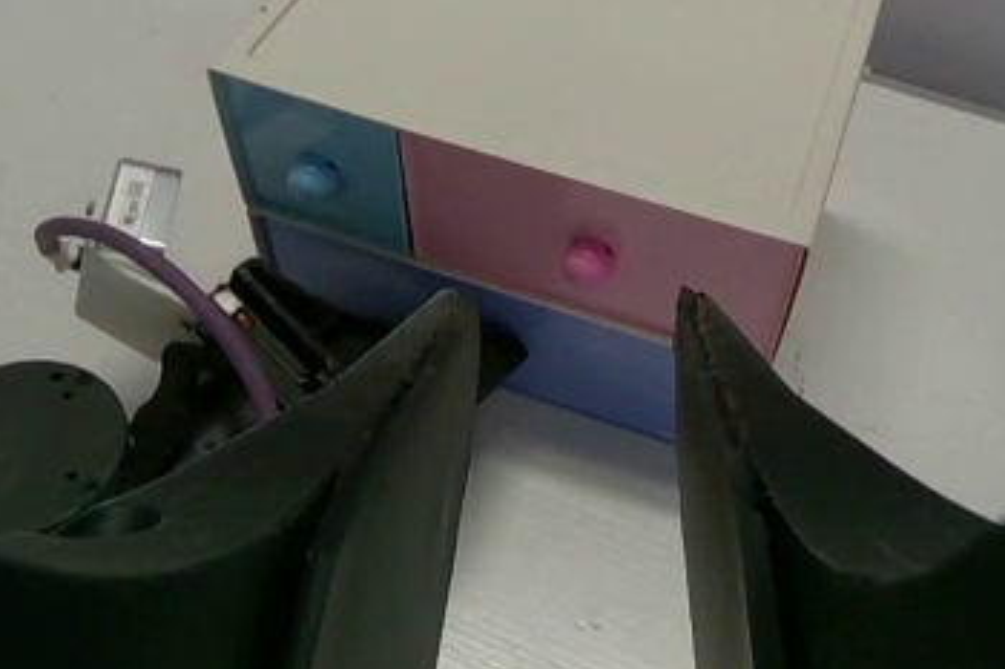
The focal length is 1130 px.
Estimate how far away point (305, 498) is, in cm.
8.2
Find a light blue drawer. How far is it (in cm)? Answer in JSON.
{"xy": [317, 165], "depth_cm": 43.1}
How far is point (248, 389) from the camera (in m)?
0.392
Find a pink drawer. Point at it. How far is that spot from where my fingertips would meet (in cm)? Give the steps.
Where the fingertips would meet: at (573, 320), depth ≈ 14.9 cm
Pink drawer: at (535, 234), depth ≈ 42.3 cm
Forward = object depth - fingertip depth = 42.3 - 14.9 = 27.4 cm
Right of the fingertips ≈ -2.6 cm
Down from the fingertips ≈ -0.2 cm
Straight-line distance = sqrt(forward^2 + right^2 + down^2) = sqrt(27.4^2 + (-2.6)^2 + (-0.2)^2) = 27.5 cm
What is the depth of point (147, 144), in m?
0.603
